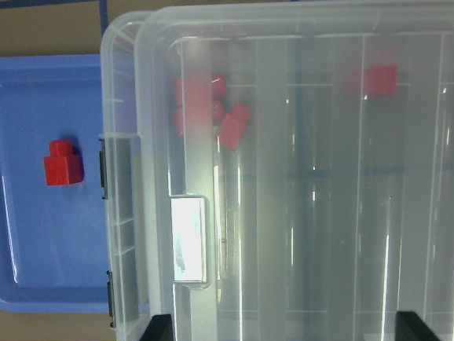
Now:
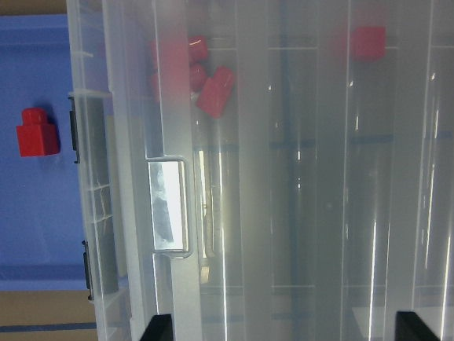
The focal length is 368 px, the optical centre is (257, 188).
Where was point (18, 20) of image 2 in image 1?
[50, 60]
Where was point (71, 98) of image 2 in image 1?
[102, 140]
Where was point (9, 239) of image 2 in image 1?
[31, 262]
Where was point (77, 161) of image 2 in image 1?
[104, 197]
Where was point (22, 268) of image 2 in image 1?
[43, 290]
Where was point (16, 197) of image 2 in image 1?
[41, 222]
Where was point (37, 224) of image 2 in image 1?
[59, 248]
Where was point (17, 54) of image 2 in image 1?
[48, 90]
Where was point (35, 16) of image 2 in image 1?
[66, 55]
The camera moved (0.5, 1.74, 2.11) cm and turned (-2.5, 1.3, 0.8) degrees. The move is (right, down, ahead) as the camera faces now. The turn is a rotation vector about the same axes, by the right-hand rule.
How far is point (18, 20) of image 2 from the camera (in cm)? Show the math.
Same point in image 1: (50, 60)
Lens distortion: small
With the camera's turn undone = (50, 60) rotated by (2.5, -1.3, -0.8) degrees = (33, 43)
Shift in y = 43 − 20 = 23 px
Pixels from centre = 43 − 188 = -145 px
Depth = (focal length × move down − pixels from centre × move ahead) / shift = (368 × 1.74 − (-145) × 2.11) / 23 = (640.32 − (-305.95)) / 23 = 946.27 / 23 = 41.1 cm
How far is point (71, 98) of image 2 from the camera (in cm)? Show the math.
Same point in image 1: (102, 140)
Lens distortion: small
With the camera's turn undone = (102, 140) rotated by (2.5, -1.3, -0.8) degrees = (90, 125)
Shift in y = 125 − 98 = 27 px
Pixels from centre = 125 − 188 = -63 px
Depth = (focal length × move down − pixels from centre × move ahead) / shift = (368 × 1.74 − (-63) × 2.11) / 27 = (640.32 − (-132.93)) / 27 = 773.25 / 27 = 28.6 cm
